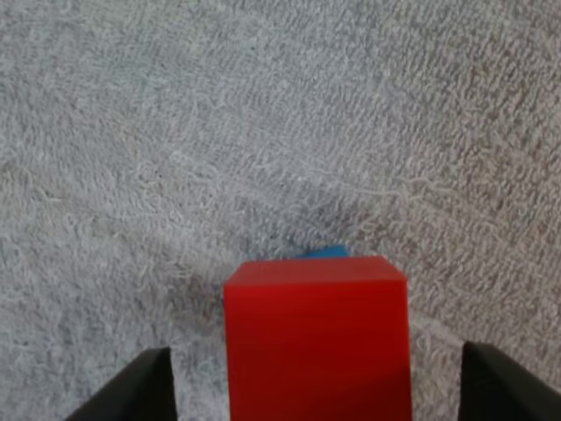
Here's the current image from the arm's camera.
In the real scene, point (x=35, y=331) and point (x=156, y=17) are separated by seventeen centimetres, point to point.
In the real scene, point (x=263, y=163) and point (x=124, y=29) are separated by nine centimetres, point to point.
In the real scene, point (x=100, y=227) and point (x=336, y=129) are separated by thirteen centimetres, point to point.
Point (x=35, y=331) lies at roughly twenty-eight centimetres from the camera.
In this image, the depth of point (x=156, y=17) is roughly twenty-six centimetres.
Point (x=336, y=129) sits twenty-five centimetres from the camera.
